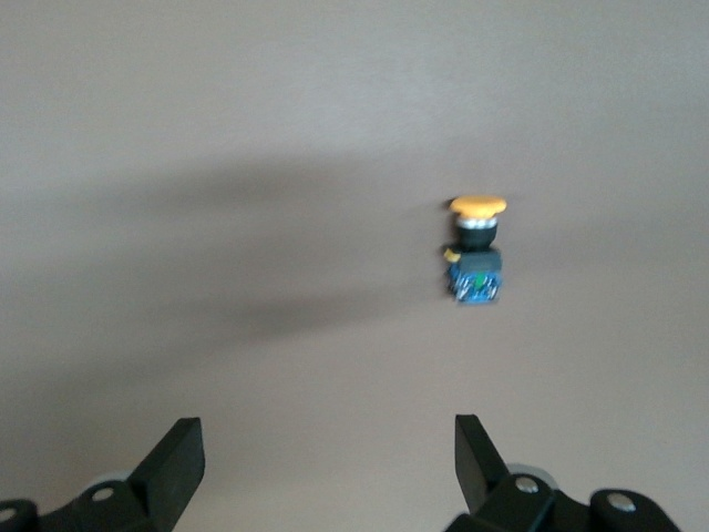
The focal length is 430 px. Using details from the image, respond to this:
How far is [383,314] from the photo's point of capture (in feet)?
1.145

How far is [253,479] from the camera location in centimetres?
38.1

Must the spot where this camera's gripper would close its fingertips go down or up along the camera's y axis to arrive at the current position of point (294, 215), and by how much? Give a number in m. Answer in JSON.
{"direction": "up", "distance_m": 0.099}

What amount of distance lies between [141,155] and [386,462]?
1.065 feet

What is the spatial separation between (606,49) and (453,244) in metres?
0.177

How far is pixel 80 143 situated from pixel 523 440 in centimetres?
43.7

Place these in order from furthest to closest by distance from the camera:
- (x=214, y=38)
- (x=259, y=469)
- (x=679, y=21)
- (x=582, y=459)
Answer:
(x=582, y=459), (x=259, y=469), (x=679, y=21), (x=214, y=38)

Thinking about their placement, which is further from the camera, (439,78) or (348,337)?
(348,337)

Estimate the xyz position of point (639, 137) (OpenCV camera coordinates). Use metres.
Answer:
(0.218, -0.100, 0.328)

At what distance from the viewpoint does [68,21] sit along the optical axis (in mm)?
274

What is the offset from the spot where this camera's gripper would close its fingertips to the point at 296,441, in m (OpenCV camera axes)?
(-0.043, 0.093, 0.210)

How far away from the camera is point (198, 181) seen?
12.11 inches

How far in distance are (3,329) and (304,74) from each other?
0.972 ft

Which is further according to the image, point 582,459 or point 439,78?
point 582,459

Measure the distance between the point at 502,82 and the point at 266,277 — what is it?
22.6cm

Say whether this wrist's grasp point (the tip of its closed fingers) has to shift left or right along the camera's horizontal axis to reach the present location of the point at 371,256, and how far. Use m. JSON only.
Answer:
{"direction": "right", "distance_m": 0.022}

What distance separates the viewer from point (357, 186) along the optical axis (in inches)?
12.56

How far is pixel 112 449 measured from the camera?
360 millimetres

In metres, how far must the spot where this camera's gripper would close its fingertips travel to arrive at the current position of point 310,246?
0.183

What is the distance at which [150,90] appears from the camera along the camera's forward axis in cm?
28.8

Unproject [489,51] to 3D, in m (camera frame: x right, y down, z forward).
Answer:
(0.093, -0.153, 0.301)

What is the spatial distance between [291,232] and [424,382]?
17.2 centimetres

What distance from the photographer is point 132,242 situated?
1.034 ft

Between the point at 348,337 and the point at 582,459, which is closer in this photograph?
the point at 348,337

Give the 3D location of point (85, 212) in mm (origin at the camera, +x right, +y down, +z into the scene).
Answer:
(-196, -40, 306)

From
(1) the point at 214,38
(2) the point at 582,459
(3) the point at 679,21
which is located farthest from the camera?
(2) the point at 582,459

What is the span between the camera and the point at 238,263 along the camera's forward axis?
1.072 ft
